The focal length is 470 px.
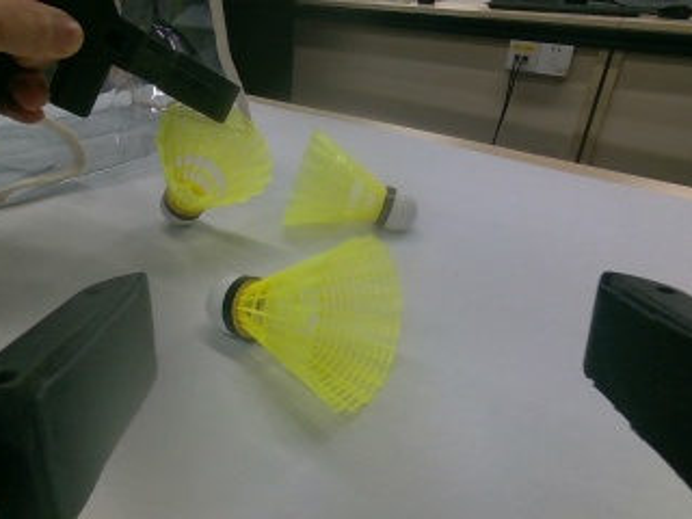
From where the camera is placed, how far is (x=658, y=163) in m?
1.344

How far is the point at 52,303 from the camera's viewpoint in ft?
0.733

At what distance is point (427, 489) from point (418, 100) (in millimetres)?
1589

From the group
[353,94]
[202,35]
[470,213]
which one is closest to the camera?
[470,213]

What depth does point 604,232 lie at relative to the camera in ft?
1.040

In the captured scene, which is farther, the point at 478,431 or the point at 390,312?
the point at 390,312

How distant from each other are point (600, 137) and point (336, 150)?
1365mm

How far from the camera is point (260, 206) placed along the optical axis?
1.078 feet

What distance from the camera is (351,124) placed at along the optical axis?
1.690 ft

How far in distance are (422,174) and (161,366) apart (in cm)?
27.4

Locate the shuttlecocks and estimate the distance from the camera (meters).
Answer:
(325, 314), 0.198 meters

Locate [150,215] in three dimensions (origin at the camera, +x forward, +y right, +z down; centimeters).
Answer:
(31.0, -13.2, -3.0)

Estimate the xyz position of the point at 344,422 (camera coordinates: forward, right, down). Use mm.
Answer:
(173, -1, 60)

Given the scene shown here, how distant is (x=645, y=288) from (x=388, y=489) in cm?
10.4

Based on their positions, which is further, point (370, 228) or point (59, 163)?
point (59, 163)

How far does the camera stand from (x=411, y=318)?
0.749ft

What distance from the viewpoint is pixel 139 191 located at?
1.118 feet

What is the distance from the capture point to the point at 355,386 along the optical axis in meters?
0.185
